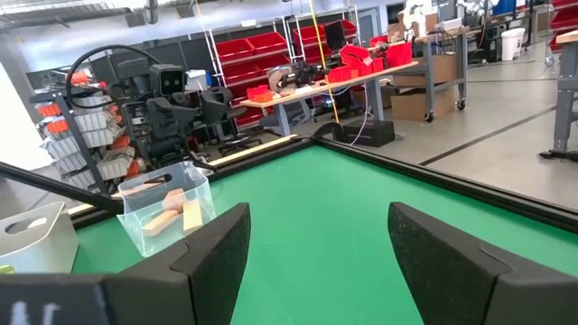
Taking the point at (x=396, y=264) as the closer one, how much farther is the point at (x=170, y=162) in metres? A rough figure will do.

Approximately 0.3 metres

Let me know the depth of the point at (x=569, y=155). (in metres) A rough figure will do.

Approximately 2.0 metres

Please report the distance between the lens and the point at (x=396, y=143). (in metres) A rough figure will do.

Approximately 2.9 metres

